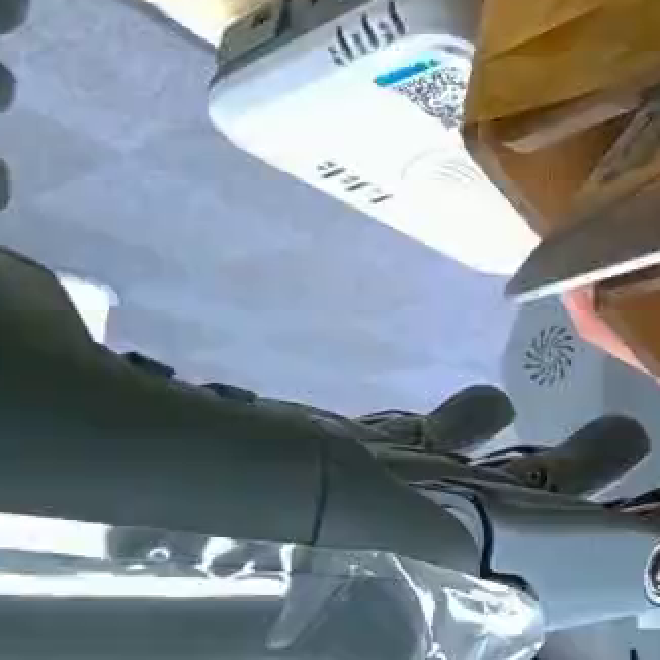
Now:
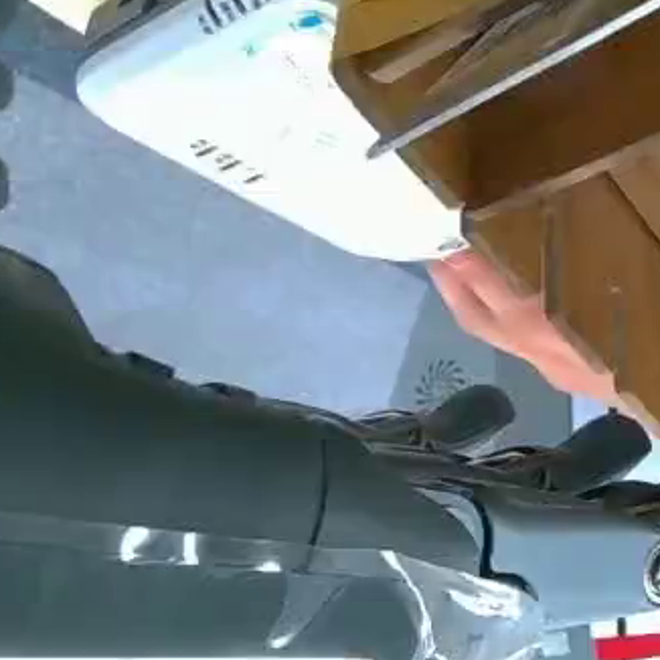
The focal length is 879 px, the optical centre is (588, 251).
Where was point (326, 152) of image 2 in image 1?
[456, 180]
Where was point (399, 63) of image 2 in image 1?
[540, 134]
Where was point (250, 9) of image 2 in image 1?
[382, 42]
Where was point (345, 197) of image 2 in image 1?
[468, 221]
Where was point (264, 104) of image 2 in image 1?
[393, 131]
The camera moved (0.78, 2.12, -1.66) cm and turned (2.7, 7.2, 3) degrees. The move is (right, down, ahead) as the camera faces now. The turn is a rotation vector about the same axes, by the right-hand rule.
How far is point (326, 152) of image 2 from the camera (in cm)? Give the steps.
Same point in image 1: (456, 180)
Lens distortion: small
Corrected for the turn = (456, 180) rotated by (-2.7, -7.2, -3) degrees = (338, 230)
Disparity in y = 230 - 152 = 78 px
Pixels from centre = 230 - 251 = -21 px
Depth = (focal length × move down - pixels from centre × move ahead) / disparity = (879 × 2.12 - (-21) × (-1.66)) / 78 = (1863.48 - 34.86) / 78 = 1828.62 / 78 = 23.4 cm
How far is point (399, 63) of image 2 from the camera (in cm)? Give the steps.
Same point in image 1: (540, 134)
Lens distortion: small
Corrected for the turn = (540, 134) rotated by (-2.7, -7.2, -3) degrees = (423, 180)
Disparity in y = 180 - 63 = 117 px
Pixels from centre = 180 - 251 = -71 px
Depth = (focal length × move down - pixels from centre × move ahead) / disparity = (879 × 2.12 - (-71) × (-1.66)) / 117 = (1863.48 - 117.86) / 117 = 1745.62 / 117 = 14.9 cm
